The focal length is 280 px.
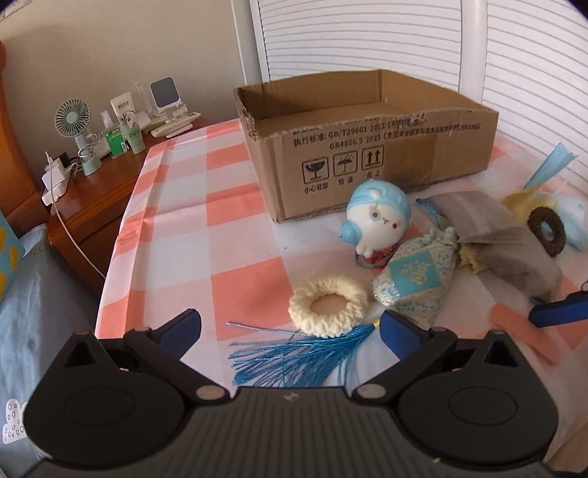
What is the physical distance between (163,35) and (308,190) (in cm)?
86.4

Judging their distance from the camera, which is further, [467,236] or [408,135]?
[408,135]

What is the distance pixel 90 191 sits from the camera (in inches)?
18.62

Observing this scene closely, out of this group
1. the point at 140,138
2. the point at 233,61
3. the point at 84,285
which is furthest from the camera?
the point at 233,61

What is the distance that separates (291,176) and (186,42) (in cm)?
86.7

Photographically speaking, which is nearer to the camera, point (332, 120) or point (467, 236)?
point (467, 236)

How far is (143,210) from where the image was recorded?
264 mm

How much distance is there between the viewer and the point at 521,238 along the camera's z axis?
0.151 m

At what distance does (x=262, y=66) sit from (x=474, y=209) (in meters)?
0.981

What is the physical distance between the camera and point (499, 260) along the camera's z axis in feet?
0.489

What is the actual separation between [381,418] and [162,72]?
0.988 meters

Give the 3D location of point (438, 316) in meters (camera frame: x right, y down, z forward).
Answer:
(0.092, 0.043, 0.149)

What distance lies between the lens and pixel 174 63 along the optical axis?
698 mm

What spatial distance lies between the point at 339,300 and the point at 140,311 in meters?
0.142

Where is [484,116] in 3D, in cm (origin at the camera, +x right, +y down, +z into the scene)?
(18.9, -12.7, 19.5)

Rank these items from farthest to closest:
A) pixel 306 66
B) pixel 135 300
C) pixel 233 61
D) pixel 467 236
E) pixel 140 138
pixel 233 61, pixel 306 66, pixel 140 138, pixel 135 300, pixel 467 236

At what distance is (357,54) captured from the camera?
0.562 metres

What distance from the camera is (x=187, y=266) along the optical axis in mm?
207

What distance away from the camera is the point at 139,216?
26.0 centimetres

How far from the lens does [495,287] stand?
0.501ft

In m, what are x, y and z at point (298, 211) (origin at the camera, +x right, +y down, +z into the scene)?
(0.007, -0.029, 0.220)

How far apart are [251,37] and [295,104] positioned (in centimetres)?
69.4
